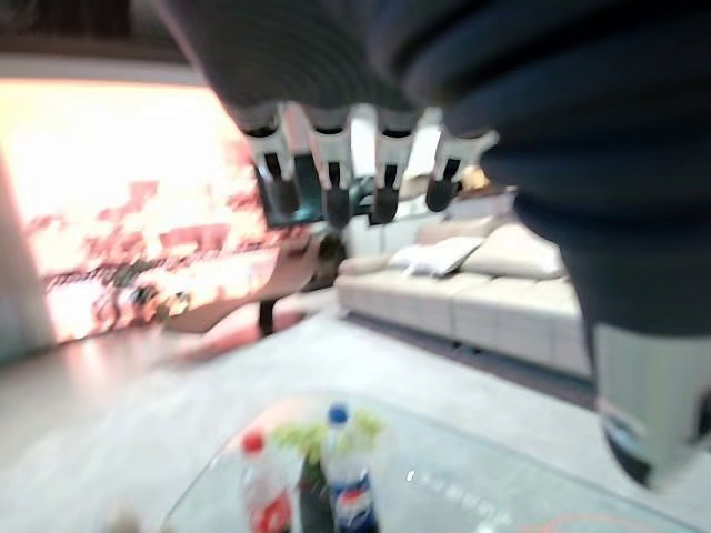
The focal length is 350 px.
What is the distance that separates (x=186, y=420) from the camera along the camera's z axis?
1730 mm

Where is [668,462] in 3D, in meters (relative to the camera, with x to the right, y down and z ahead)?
(0.080, 0.047, 0.090)

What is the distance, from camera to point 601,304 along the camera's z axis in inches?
2.62

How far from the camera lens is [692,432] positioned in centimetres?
8.4

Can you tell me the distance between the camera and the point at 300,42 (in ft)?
0.222

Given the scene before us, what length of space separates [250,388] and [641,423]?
2115 mm

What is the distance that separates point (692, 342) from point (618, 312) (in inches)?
0.97

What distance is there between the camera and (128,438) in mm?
1639

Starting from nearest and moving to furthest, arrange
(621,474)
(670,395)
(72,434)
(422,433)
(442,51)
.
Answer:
(442,51), (670,395), (422,433), (621,474), (72,434)

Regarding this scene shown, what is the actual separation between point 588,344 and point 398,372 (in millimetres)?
1905

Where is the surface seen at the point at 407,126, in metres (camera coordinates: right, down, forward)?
(0.012, -0.044, 0.096)

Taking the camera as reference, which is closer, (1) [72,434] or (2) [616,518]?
(2) [616,518]

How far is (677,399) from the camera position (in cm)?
8.2

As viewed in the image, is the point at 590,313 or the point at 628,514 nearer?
the point at 590,313

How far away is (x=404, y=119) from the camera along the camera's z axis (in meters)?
0.092

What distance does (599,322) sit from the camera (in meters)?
0.074

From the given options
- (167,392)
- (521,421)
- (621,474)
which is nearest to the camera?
(621,474)

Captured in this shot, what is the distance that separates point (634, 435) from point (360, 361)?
6.881ft

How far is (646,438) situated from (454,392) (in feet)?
5.499

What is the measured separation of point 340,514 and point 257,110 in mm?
550

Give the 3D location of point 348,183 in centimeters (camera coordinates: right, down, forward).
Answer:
(-0.6, -3.7, 12.7)

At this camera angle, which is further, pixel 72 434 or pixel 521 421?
pixel 72 434

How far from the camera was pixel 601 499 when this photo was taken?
0.546 m
